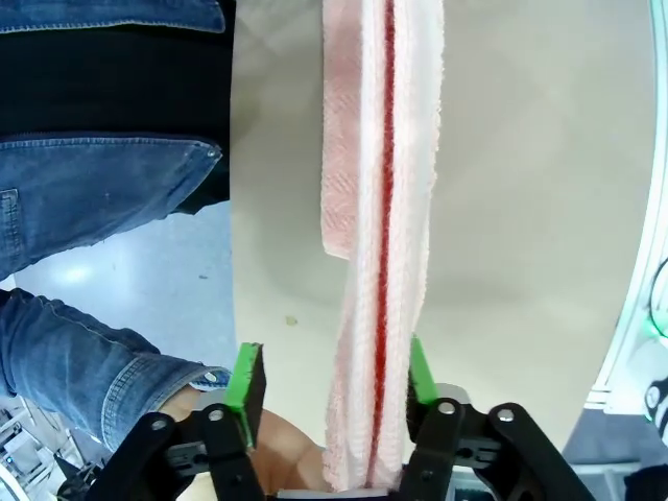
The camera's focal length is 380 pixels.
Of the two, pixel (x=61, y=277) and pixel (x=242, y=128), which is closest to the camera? Pixel (x=242, y=128).
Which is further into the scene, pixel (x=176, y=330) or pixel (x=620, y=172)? Pixel (x=176, y=330).
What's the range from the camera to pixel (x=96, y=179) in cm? 33.5 centimeters.
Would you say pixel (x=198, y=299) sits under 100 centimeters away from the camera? No.
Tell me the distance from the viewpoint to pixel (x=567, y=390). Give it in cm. 49.0 centimeters.
